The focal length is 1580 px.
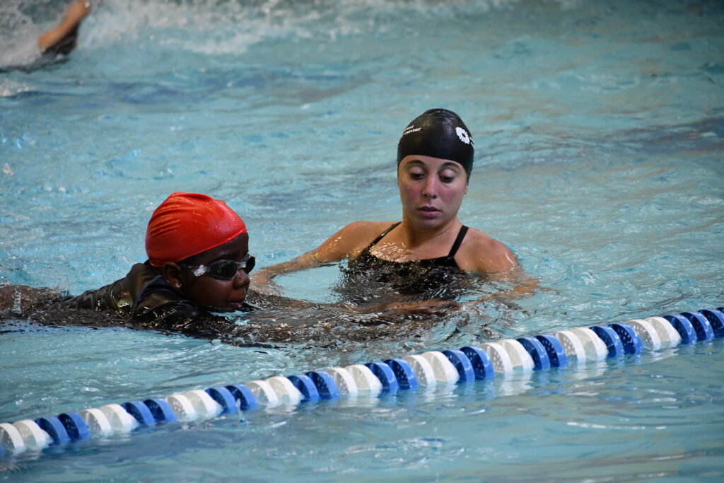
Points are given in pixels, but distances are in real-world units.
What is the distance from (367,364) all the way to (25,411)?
1.51 m

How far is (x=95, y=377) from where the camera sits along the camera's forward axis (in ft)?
23.7

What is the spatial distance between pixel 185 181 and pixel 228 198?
3.30 feet

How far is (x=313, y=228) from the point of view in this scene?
41.8 feet

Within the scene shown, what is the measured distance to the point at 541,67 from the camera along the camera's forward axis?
21609 millimetres

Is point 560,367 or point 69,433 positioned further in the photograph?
point 560,367

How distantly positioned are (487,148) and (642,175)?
253 centimetres

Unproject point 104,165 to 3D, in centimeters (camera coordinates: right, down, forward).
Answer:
(-253, -75, 1552)

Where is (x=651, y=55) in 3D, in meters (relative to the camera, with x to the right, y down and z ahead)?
(3.99, -2.56, 21.80)

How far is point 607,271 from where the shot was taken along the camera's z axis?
1027cm

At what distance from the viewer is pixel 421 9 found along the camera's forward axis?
28.7m

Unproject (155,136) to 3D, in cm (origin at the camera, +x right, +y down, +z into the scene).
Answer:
(-226, -115, 1736)

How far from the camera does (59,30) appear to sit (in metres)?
25.0

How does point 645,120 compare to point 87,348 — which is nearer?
point 87,348

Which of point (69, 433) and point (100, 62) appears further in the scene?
point (100, 62)

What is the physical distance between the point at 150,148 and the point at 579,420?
437 inches

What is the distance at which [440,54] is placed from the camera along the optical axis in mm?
23594

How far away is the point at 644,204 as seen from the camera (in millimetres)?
12703

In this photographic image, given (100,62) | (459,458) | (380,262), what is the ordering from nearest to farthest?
(459,458), (380,262), (100,62)

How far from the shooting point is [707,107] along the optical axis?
701 inches

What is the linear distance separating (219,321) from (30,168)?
8149mm

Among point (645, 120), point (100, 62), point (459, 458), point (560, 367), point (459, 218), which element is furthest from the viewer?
point (100, 62)

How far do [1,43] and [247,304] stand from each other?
1801cm
